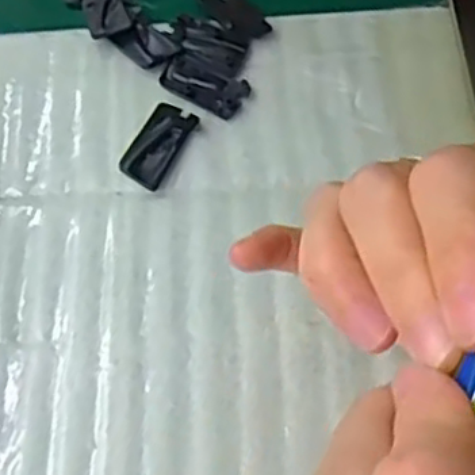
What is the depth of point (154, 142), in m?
0.280
